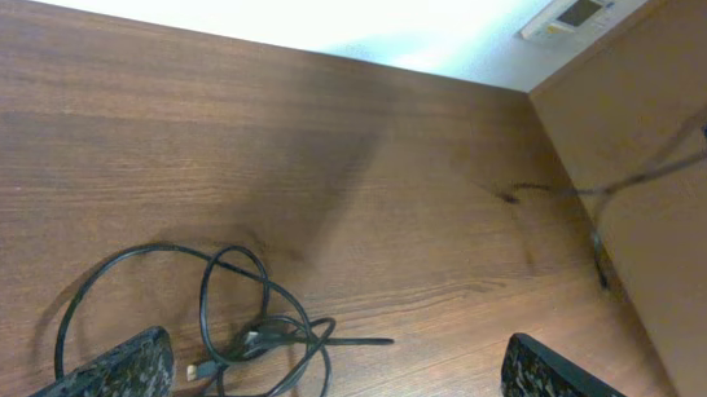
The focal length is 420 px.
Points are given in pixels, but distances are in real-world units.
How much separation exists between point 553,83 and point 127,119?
2.978ft

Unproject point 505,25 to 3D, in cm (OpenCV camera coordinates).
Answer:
(27.0, -30.8, 75.2)

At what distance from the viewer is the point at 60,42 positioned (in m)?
0.452

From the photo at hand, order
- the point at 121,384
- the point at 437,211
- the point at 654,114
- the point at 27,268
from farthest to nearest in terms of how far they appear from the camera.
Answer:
the point at 654,114, the point at 437,211, the point at 27,268, the point at 121,384

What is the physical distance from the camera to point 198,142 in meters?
0.490

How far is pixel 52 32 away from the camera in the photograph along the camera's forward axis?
45.2 centimetres

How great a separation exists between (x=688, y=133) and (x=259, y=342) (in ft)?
2.736

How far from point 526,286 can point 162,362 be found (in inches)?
27.58

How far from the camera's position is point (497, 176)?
795mm

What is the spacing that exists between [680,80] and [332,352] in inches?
31.63

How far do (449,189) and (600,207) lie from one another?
1.402ft

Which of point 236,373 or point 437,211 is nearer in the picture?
point 236,373

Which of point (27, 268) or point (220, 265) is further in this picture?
point (220, 265)

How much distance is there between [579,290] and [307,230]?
55.5cm

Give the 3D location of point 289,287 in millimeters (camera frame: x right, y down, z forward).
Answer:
(-72, 100, 470)

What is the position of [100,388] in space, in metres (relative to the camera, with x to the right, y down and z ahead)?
(-0.040, 0.030, 0.065)

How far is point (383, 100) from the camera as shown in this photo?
710 millimetres

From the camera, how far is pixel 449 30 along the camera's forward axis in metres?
0.722

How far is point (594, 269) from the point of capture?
2.743 feet

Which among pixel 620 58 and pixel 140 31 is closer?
pixel 140 31

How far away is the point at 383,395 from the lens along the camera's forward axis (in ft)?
1.556

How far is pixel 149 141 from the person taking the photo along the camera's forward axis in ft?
1.504

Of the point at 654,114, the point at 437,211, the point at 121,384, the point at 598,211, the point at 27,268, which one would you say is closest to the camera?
the point at 121,384
